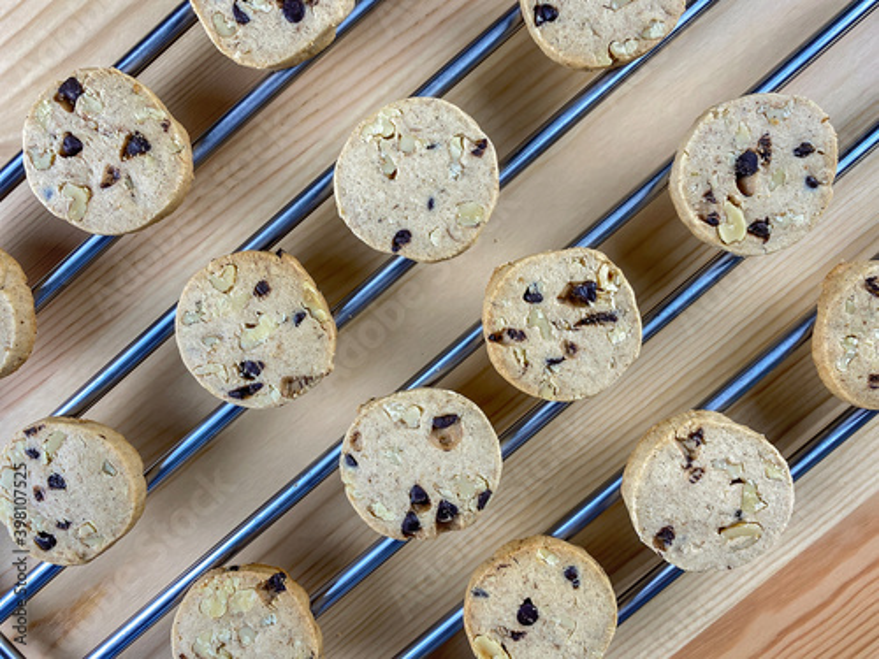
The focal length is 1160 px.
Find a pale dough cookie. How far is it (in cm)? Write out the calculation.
Pixel: (707, 491)
Endpoints: (628, 463), (786, 521)
Apparent size = √((786 - 628)² + (521 - 463)²) = 168 px
Actual size ≈ 4.7 cm
Distance = focal length · actual size / apparent size = 1160 · 4.7 / 168 = 32.5 cm
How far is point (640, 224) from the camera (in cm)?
34.7
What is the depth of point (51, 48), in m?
0.347
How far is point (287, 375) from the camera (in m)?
0.329
